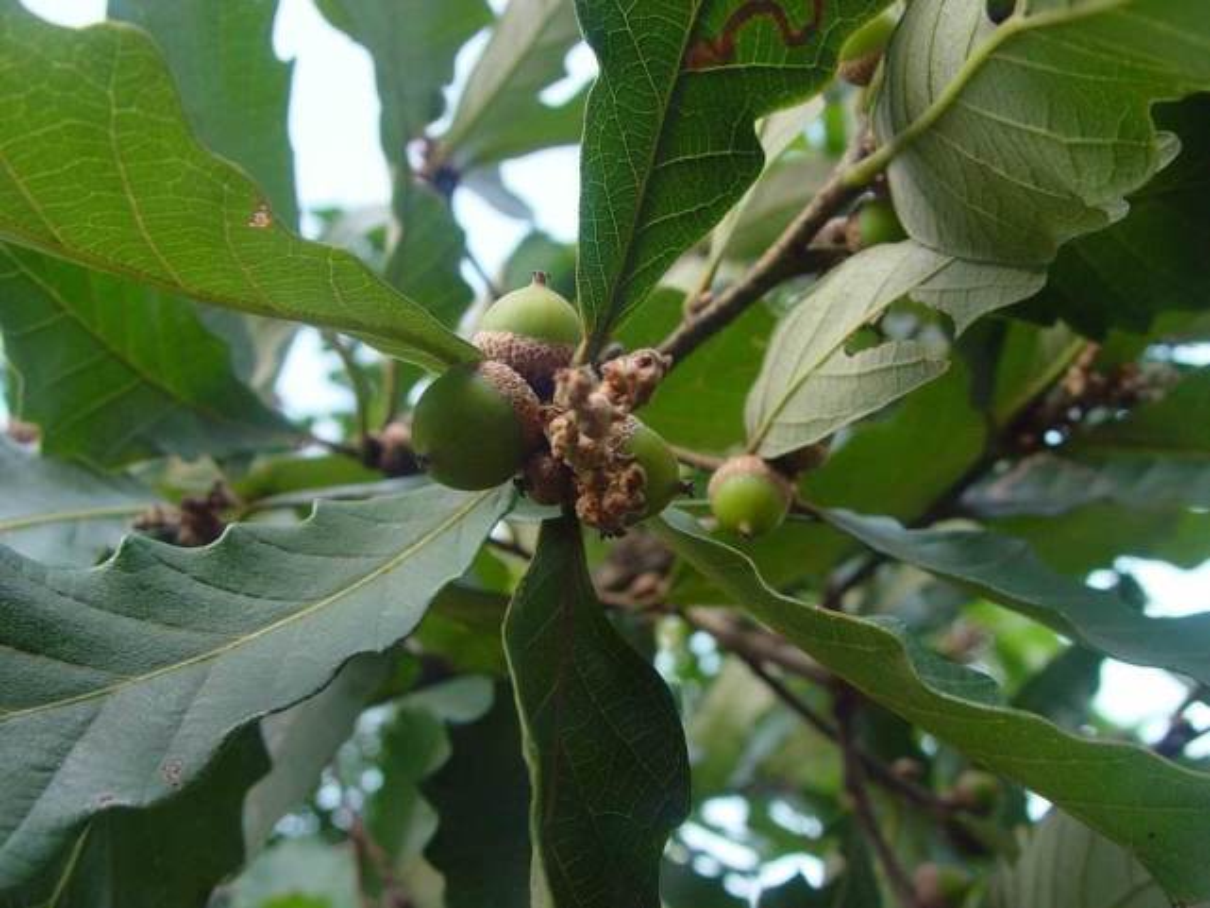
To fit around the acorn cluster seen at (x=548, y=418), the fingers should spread 0.03 meters.
